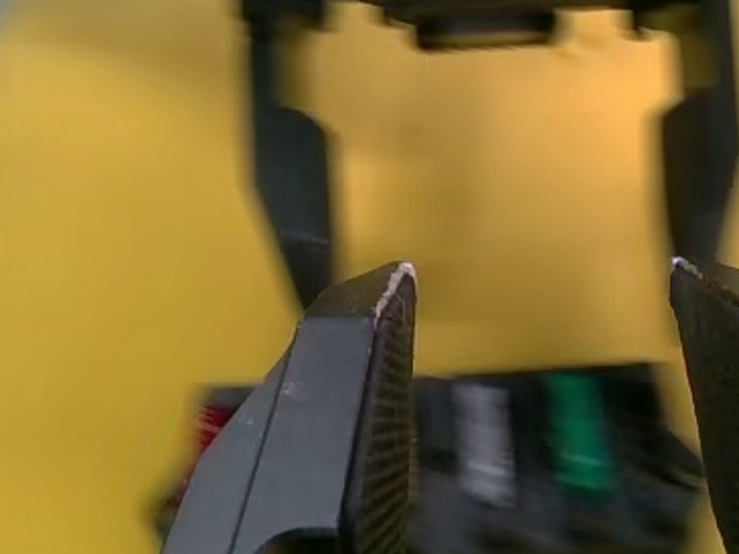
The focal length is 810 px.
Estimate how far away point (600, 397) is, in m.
0.145
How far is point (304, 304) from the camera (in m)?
0.159
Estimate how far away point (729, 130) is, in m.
0.158
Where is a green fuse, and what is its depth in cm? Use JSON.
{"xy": [580, 443], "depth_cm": 13.8}
